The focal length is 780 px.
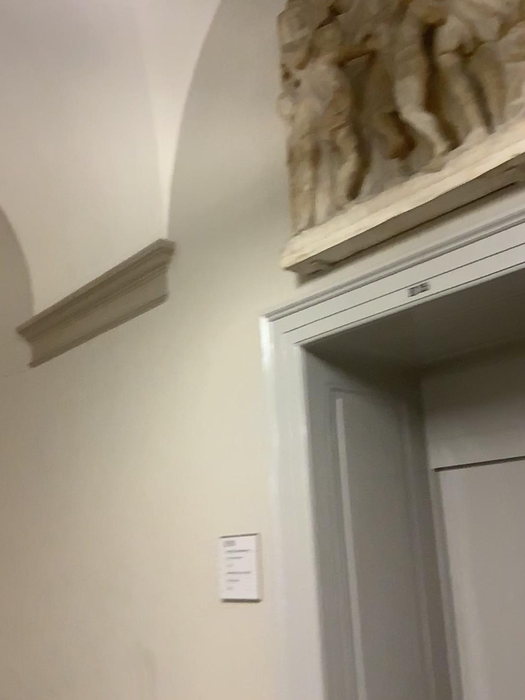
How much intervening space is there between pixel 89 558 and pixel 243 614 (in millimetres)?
1175

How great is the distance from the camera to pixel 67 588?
3.74 m

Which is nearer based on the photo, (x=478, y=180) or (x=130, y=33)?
(x=478, y=180)

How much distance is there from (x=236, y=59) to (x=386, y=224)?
1325 millimetres

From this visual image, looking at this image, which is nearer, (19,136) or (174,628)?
(174,628)

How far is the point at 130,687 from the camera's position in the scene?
3.19 meters

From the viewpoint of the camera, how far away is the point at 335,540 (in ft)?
8.56

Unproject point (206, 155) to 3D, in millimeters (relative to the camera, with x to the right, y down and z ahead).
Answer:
(-241, -847, 3364)

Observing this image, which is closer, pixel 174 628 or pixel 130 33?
pixel 174 628

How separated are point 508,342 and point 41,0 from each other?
2.68 metres

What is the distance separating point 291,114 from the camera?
2689 millimetres

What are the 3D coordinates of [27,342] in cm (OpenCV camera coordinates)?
(-134, -4, 440)

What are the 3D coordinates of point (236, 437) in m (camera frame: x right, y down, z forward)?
(-0.10, 0.32, 2.90)

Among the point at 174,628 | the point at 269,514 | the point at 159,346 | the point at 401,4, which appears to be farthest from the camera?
the point at 159,346

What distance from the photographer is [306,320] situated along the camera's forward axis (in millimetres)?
2597

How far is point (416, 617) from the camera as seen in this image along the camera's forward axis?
9.06 ft

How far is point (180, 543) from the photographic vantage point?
3052 mm

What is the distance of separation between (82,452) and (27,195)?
5.24 feet

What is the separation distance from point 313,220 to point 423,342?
552 millimetres

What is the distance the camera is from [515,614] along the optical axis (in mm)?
2654

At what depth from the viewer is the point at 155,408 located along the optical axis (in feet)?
11.0

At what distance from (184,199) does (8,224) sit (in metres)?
1.68

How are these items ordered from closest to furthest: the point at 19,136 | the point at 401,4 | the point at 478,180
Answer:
1. the point at 478,180
2. the point at 401,4
3. the point at 19,136
